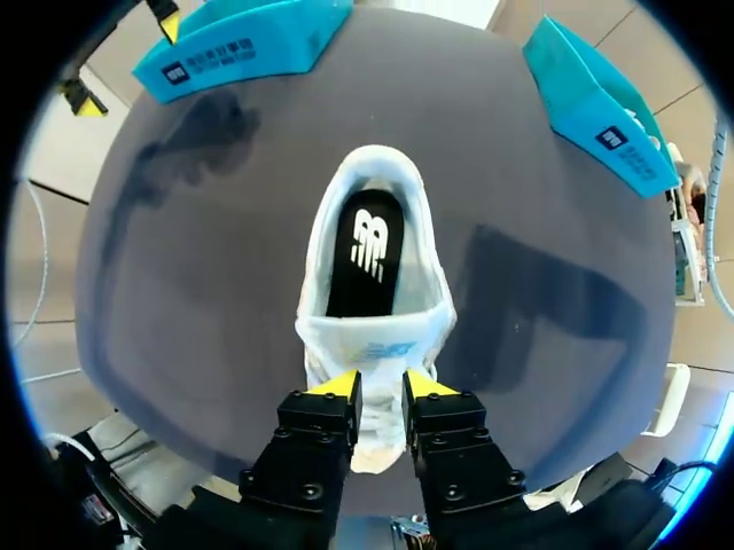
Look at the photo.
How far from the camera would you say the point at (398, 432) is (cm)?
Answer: around 15.1 cm
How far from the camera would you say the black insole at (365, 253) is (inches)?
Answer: around 8.0 in
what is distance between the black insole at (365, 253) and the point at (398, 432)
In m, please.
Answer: around 0.145 m
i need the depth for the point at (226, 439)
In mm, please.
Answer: around 222 mm
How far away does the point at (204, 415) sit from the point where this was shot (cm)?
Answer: around 22.1 cm
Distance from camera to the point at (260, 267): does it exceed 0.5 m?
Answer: no
